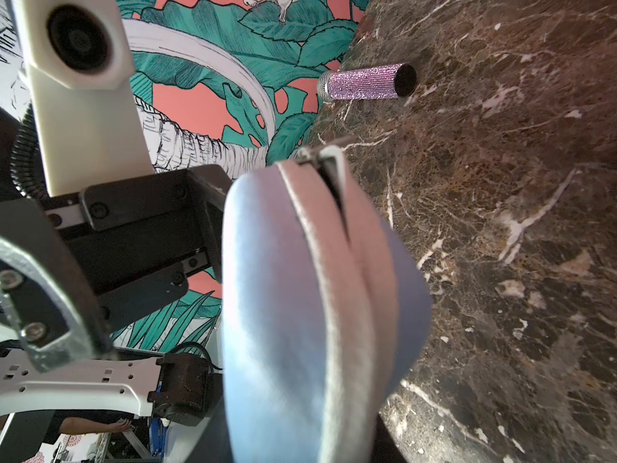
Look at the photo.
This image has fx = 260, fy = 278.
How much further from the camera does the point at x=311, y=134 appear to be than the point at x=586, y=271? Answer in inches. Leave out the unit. 16.4
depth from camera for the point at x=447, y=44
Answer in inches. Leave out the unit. 12.9
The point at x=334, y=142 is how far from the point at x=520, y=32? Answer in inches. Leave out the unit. 10.4
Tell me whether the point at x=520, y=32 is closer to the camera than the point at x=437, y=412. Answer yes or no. no
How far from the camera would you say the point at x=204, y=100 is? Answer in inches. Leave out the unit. 20.8
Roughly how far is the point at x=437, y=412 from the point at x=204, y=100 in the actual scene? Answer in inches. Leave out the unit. 23.5
